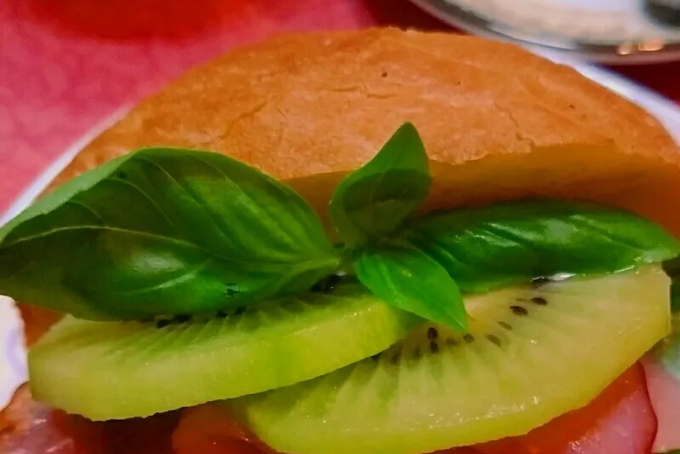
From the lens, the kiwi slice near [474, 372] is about 17 cm away.
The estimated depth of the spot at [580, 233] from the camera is 18 cm.
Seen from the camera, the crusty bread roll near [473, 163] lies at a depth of 17 cm.
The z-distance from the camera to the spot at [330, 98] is 18 cm.
